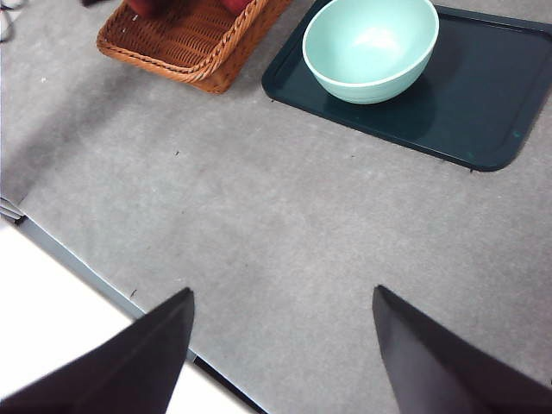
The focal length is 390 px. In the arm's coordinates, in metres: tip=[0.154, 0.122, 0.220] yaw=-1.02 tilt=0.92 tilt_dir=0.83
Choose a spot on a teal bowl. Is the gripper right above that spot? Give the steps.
Teal bowl: at (366, 47)
Where the gripper would land: (372, 368)
Offset right in the image ≈ 0.028 m
Offset up in the image ≈ 0.307 m
Image right, in the arm's axes = (cos(yaw), sin(yaw)) = (cos(-1.02), sin(-1.02)) = (0.523, -0.852)
Image up, in the arm's axes = (-sin(yaw), cos(yaw)) = (0.852, 0.523)
Move = offset right * image right + offset up * image up = 0.028 * (0.523, -0.852) + 0.307 * (0.852, 0.523) = (0.276, 0.137) m
Goal = tip + move = (0.154, 0.122) + (0.276, 0.137) = (0.430, 0.259) m
Length of the move = sqrt(0.276^2 + 0.137^2) = 0.308 m
Lined up (within 0.02 m)? 0.308 >= 0.02, so no
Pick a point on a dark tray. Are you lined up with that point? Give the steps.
Dark tray: at (468, 112)
Where the gripper would land: (372, 368)
Offset right in the image ≈ 0.107 m
Offset up in the image ≈ 0.210 m
Image right, in the arm's axes = (cos(yaw), sin(yaw)) = (cos(-1.02), sin(-1.02)) = (0.523, -0.852)
Image up, in the arm's axes = (-sin(yaw), cos(yaw)) = (0.852, 0.523)
Move = offset right * image right + offset up * image up = 0.107 * (0.523, -0.852) + 0.210 * (0.852, 0.523) = (0.235, 0.019) m
Goal = tip + move = (0.154, 0.122) + (0.235, 0.019) = (0.389, 0.141) m
Length of the move = sqrt(0.235^2 + 0.019^2) = 0.236 m
Lined up (within 0.02 m)? 0.236 >= 0.02, so no
